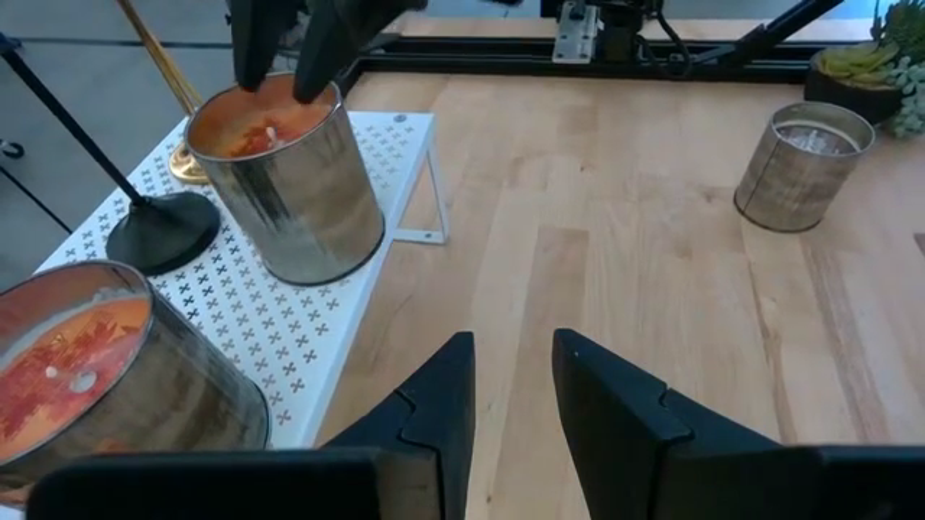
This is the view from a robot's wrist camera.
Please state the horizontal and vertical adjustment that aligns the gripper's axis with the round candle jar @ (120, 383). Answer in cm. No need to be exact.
You'd move 11 cm left and 2 cm down.
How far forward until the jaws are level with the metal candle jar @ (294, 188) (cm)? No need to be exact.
Something like 11 cm.
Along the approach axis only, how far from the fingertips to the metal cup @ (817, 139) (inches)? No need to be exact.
Roughly 12 in ahead of the tips.
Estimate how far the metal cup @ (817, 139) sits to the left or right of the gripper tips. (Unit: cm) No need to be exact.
Something like 29 cm right.
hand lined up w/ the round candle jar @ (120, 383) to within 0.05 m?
No
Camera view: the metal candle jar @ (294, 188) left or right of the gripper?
Should be left.
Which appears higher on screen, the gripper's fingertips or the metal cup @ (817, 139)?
The metal cup @ (817, 139) is higher in the picture.
